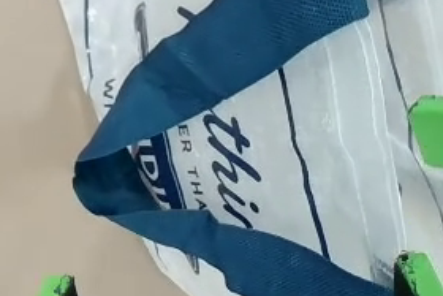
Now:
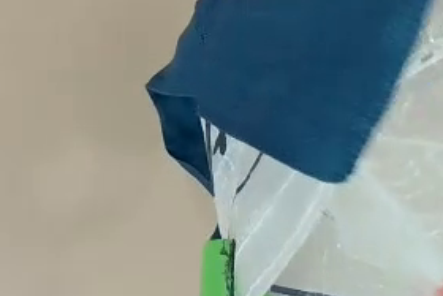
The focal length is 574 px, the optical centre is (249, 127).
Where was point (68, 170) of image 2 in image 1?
out of view
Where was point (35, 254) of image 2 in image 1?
out of view
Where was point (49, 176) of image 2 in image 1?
out of view
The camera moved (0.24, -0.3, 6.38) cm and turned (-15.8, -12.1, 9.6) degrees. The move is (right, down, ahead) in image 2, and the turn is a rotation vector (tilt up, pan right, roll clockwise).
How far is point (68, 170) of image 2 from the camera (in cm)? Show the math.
Match in image 1: out of view, so can't triangulate
Estimated depth ≈ 37.2 cm
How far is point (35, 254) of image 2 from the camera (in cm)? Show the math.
Match in image 1: out of view, so can't triangulate
Estimated depth ≈ 38.7 cm
